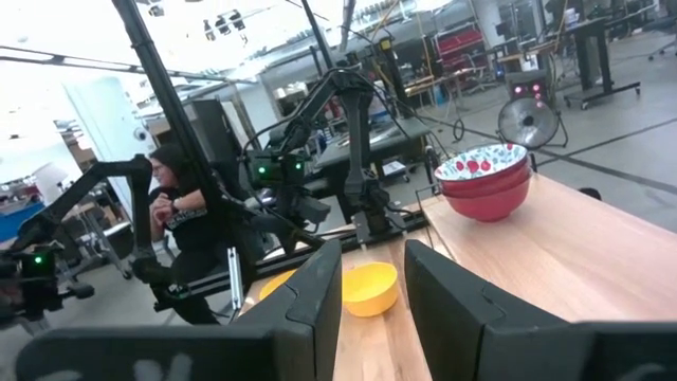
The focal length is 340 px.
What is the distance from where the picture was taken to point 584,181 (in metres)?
2.62

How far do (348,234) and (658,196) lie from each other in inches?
90.16

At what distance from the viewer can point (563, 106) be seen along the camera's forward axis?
4.40m

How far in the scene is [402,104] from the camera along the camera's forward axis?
1.71m

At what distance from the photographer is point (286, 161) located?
0.66 metres

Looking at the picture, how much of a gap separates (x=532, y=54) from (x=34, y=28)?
5511 mm

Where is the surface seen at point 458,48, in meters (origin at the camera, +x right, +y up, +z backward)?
(1.626, 1.977, -4.679)

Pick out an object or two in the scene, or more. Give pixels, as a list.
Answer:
- person (174, 212)

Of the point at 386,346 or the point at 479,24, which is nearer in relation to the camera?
the point at 386,346

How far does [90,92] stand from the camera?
3.74 m

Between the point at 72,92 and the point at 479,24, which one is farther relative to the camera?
the point at 479,24

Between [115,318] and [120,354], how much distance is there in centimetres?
385.7

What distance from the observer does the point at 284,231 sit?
2.239 ft

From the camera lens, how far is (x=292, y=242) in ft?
2.39

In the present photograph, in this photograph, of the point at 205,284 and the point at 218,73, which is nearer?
the point at 205,284

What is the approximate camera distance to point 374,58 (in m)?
1.67

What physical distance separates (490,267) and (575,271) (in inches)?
3.12

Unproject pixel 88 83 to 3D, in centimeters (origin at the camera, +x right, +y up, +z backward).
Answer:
(-276.2, 120.0, -372.7)
